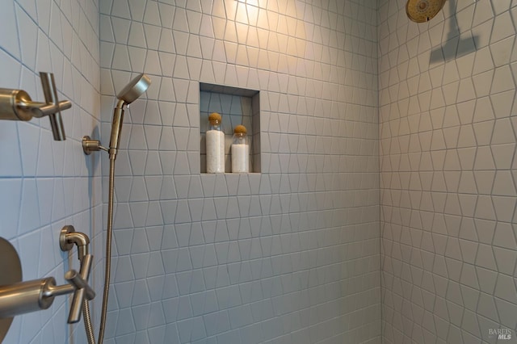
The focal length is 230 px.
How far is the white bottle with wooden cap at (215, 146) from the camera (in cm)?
98.1
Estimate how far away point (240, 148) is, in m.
1.037
